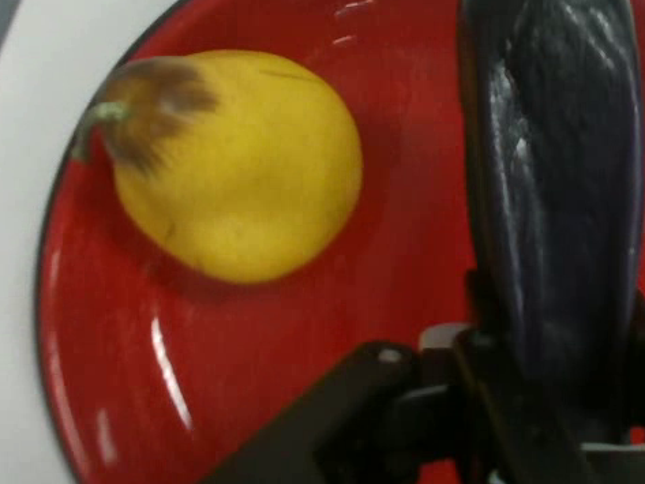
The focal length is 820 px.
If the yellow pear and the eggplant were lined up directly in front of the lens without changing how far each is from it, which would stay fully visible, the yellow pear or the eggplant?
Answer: The eggplant.
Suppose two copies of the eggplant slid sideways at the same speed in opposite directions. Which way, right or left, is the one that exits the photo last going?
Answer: Left.
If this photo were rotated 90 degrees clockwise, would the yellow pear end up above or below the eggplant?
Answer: Above.
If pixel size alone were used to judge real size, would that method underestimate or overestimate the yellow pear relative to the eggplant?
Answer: Underestimate.
